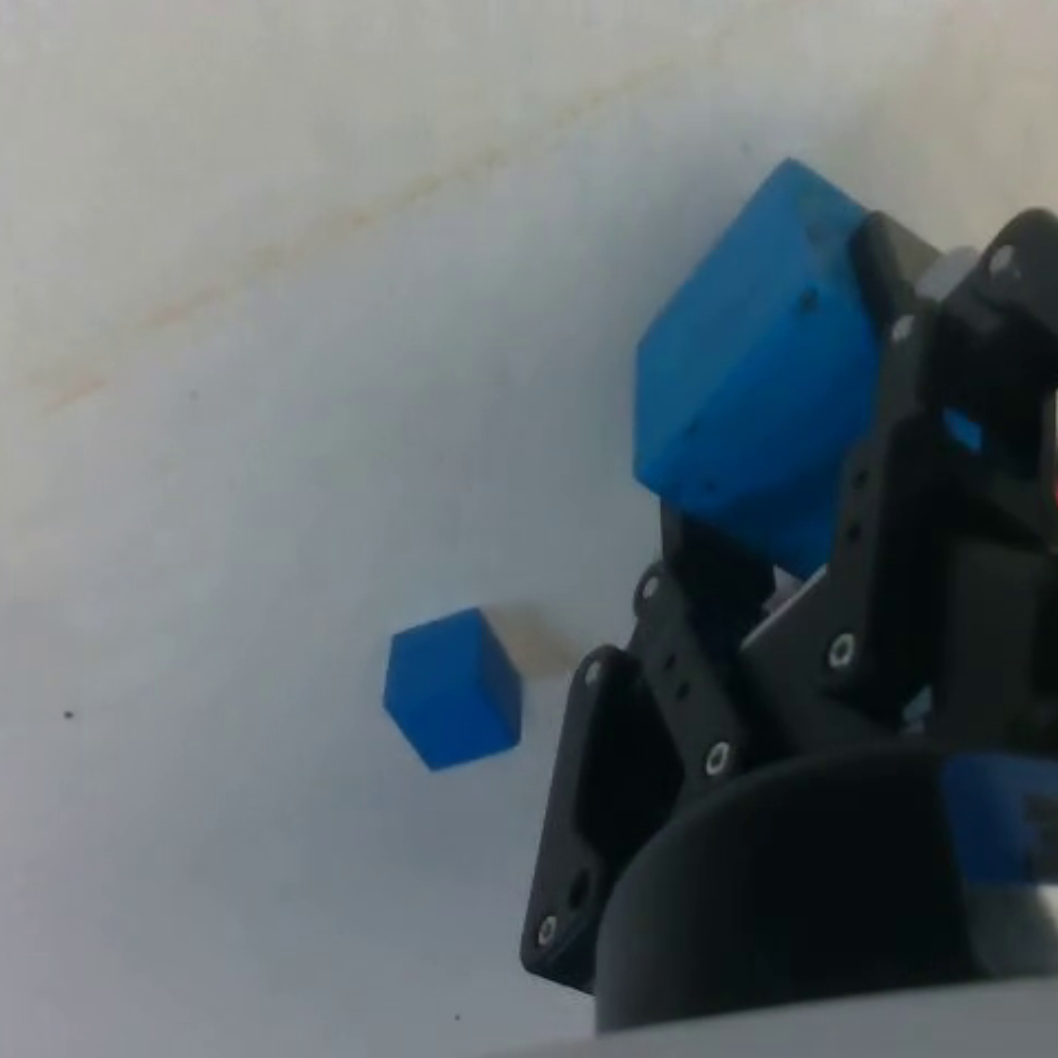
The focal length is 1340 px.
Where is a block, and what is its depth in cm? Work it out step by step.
Position in the image: (453, 683)
Opposite edges: (429, 624), (474, 758)
Size in the image = √((474 − 429)² + (758 − 624)²) = 141 px
Physical size ≈ 4.0 cm
Distance = focal length × physical size ÷ size in the image = 1340 × 4.0 ÷ 141 = 38.0 cm
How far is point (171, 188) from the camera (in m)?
0.307
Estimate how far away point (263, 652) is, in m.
0.392
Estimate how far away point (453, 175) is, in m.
0.304
